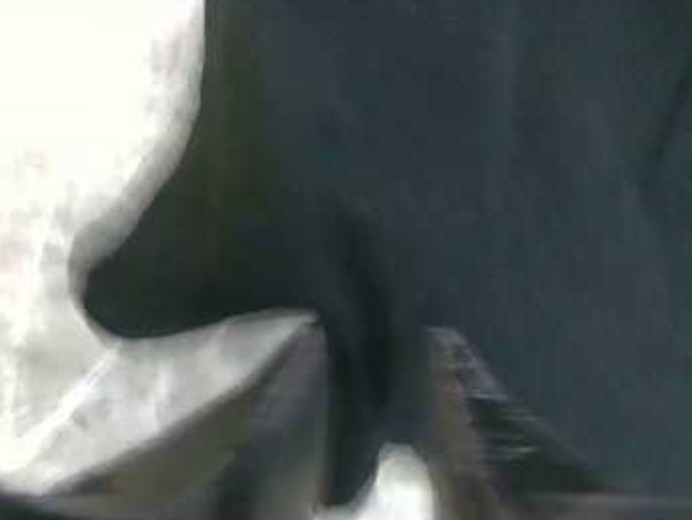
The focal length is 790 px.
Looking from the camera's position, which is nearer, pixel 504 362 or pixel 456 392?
pixel 456 392

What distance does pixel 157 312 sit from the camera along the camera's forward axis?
298mm

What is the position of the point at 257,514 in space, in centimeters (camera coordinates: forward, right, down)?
(8.8, -1.0, 2.8)

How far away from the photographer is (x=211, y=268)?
11.07 inches

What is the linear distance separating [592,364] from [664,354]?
0.036m

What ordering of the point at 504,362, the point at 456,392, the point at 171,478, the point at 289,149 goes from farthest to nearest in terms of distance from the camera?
the point at 504,362
the point at 289,149
the point at 456,392
the point at 171,478

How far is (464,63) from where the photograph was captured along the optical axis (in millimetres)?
290

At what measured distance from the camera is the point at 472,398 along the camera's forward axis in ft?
0.343

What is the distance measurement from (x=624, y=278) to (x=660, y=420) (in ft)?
0.202

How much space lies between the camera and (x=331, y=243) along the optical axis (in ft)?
0.895

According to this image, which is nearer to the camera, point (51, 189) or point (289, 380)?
point (289, 380)

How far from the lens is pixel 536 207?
0.984 ft

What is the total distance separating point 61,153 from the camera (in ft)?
0.958

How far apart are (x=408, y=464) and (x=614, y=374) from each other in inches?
4.50

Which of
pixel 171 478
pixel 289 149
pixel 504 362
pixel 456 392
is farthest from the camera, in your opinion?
pixel 504 362

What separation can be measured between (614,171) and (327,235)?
124 millimetres

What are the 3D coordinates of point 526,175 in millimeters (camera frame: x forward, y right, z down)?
(298, 70, -32)

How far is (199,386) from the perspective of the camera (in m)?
0.329

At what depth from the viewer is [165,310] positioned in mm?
295

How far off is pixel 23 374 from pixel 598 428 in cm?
22.3

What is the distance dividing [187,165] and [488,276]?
11.8cm

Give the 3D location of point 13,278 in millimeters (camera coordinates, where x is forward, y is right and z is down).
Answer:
(294, -120, 7)

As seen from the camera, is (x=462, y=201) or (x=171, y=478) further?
(x=462, y=201)
